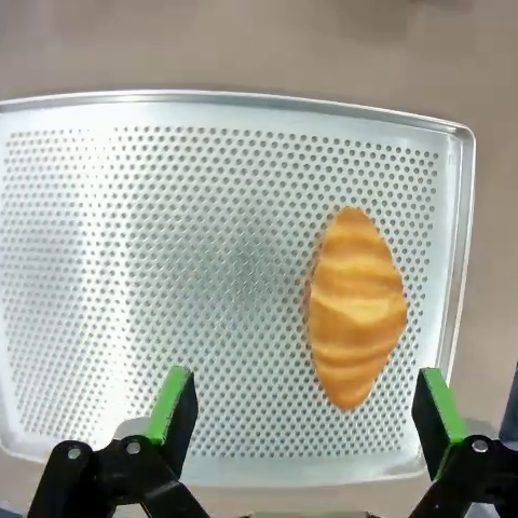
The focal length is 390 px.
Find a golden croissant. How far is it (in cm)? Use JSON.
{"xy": [357, 312], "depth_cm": 24.4}
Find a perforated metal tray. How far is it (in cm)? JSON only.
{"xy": [148, 226], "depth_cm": 26.7}
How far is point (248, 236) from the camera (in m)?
0.276
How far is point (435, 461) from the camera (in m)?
0.103
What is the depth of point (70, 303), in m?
0.264
